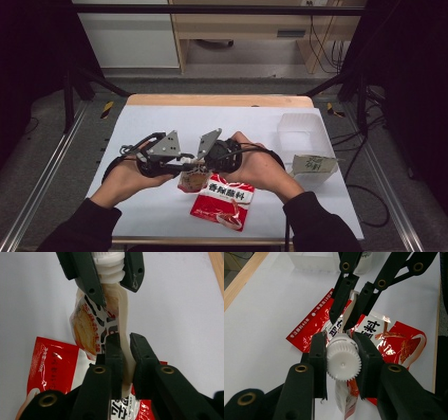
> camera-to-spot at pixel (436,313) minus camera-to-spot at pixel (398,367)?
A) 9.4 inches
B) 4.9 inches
A
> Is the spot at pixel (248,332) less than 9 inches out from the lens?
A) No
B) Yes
A
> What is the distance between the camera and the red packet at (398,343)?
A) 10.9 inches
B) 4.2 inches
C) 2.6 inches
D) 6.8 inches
A
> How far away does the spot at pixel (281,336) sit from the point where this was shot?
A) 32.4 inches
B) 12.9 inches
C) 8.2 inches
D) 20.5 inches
B
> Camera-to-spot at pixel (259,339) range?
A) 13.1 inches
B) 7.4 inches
A
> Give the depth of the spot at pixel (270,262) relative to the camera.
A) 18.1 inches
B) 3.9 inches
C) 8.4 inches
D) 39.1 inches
A
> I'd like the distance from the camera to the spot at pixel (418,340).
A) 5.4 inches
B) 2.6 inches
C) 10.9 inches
C
